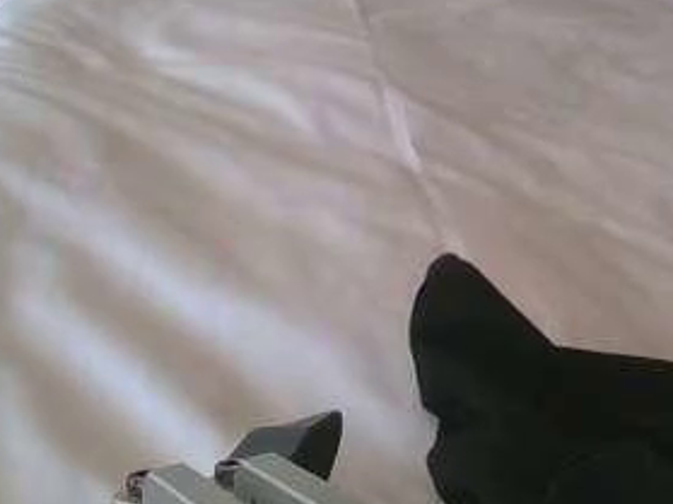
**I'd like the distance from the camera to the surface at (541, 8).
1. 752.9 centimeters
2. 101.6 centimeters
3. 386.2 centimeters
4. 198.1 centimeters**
2

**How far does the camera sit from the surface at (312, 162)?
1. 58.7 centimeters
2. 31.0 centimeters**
1

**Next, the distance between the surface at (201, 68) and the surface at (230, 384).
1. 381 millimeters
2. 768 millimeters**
1

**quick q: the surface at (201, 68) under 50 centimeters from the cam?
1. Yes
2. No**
2

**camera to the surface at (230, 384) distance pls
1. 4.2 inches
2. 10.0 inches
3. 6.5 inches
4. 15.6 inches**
4

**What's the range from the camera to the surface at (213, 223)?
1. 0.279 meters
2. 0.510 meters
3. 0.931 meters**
2

